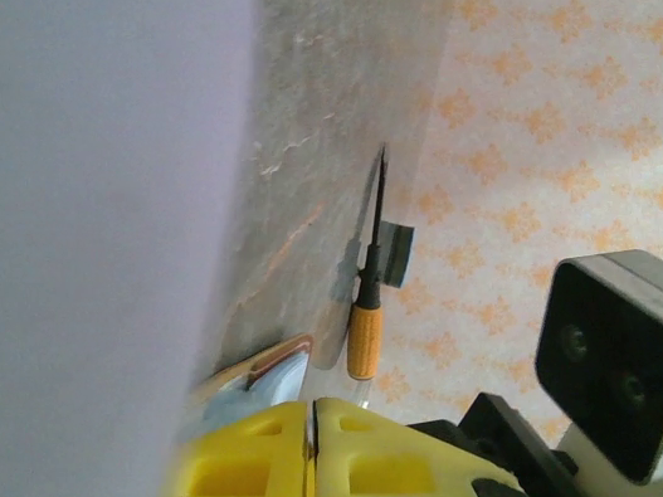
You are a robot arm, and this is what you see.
| the orange-handled screwdriver @ <365, 336> camera distance | 32.8 cm |
| distance from camera to point <623, 278> | 12.1 cm |
| straight-line distance the orange-handled screwdriver @ <365, 336> to point <366, 208> | 9.1 cm |
| estimated 3D distance, point <277, 320> to point <219, 345> | 4.5 cm |
| front-most of point <453, 235>, point <219, 345> | point <219, 345> |
| point <623, 278> ↔ point <479, 463> distance | 7.6 cm |
| Distance (point <647, 97>, point <453, 235>) | 31.3 cm |
